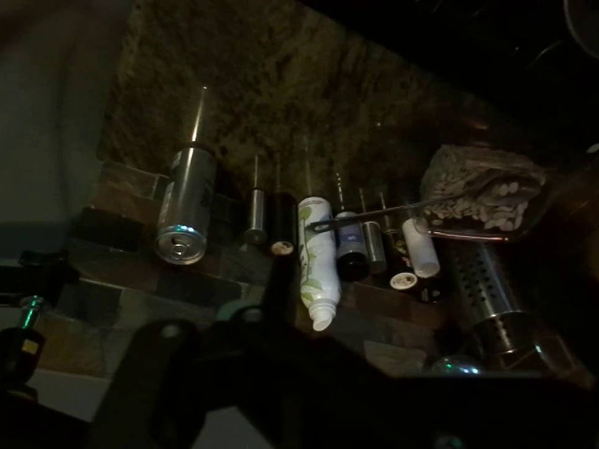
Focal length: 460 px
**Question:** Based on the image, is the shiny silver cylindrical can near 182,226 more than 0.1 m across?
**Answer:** no

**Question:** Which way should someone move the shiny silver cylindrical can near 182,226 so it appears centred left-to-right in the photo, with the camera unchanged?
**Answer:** right

